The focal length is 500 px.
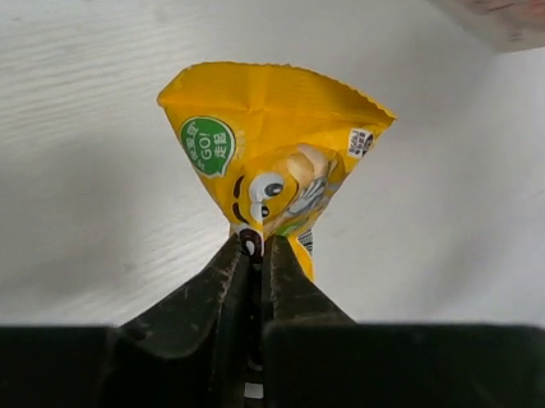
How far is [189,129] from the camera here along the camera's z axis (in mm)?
131

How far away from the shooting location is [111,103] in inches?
8.82

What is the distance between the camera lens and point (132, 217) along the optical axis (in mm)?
233

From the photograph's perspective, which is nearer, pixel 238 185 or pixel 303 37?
pixel 238 185

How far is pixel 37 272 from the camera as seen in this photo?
0.214m

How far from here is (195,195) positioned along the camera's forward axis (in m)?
0.249

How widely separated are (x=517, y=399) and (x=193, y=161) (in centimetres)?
11.1

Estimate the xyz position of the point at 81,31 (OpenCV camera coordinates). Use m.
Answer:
(-0.083, -0.075, 0.215)

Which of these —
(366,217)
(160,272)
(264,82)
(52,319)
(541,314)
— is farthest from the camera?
(541,314)

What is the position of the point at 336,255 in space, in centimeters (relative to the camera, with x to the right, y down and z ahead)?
(3.8, 3.1, 29.8)

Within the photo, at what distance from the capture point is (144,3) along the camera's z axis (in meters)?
0.228

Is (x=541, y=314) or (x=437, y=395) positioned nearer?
(x=437, y=395)

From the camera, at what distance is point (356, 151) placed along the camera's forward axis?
0.135 metres

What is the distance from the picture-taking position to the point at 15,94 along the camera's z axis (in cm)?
20.4

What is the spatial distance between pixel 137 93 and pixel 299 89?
0.124 m

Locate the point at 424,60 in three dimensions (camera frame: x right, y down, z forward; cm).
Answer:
(10.0, -9.4, 32.5)

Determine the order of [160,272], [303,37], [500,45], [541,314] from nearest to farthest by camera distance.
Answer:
[160,272], [303,37], [500,45], [541,314]

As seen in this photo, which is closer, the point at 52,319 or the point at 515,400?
the point at 515,400

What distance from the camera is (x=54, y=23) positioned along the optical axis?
0.686 ft

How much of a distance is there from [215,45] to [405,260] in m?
0.183

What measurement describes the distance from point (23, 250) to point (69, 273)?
21mm

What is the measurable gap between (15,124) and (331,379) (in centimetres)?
20.9

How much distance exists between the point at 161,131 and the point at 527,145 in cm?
29.8
